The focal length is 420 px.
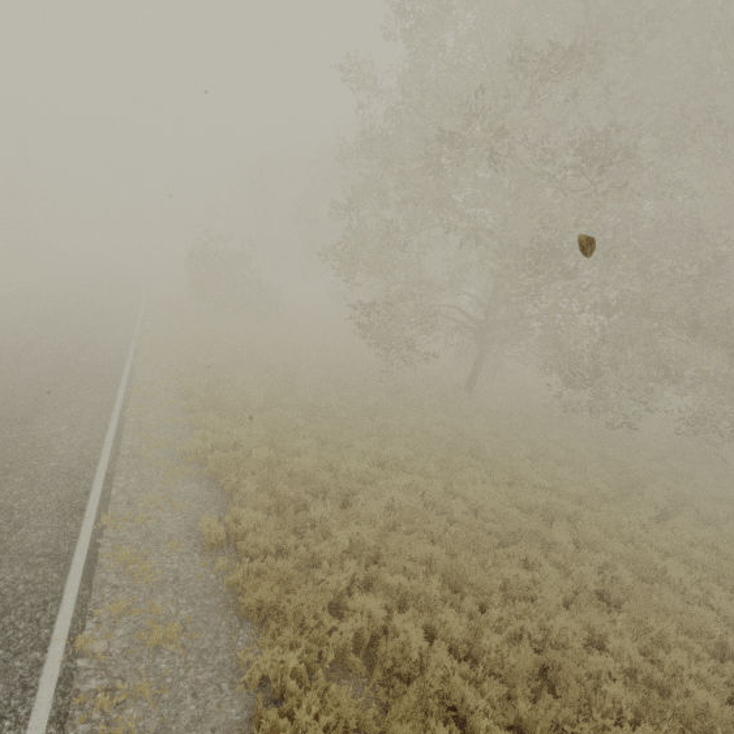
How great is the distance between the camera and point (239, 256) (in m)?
26.8

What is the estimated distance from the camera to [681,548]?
10.1m

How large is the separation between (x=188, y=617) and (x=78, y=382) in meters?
10.2

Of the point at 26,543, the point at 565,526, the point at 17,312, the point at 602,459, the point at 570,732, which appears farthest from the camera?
the point at 17,312

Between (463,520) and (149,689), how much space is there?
6.49 metres

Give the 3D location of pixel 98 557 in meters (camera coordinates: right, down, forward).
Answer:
(-4.47, 3.17, 6.69)

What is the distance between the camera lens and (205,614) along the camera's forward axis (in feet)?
20.1

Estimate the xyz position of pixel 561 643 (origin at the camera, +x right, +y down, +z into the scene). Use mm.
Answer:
(3195, 4572, 6931)

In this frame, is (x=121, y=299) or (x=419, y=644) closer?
(x=419, y=644)

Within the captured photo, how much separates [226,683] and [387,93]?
22.9 metres

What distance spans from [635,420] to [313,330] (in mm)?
18703

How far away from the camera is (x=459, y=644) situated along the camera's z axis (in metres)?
6.45

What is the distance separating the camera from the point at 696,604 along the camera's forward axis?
27.1ft

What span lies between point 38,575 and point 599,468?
1467 centimetres

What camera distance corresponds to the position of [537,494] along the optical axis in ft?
38.3

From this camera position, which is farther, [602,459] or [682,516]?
[602,459]

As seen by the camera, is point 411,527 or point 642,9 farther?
point 642,9

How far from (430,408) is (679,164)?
12.2 metres

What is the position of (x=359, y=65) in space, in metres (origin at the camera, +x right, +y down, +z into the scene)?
(-0.32, -10.96, 15.45)

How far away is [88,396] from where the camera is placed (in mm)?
12121

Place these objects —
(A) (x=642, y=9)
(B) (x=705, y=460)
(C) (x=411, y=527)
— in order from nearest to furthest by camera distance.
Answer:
1. (C) (x=411, y=527)
2. (A) (x=642, y=9)
3. (B) (x=705, y=460)
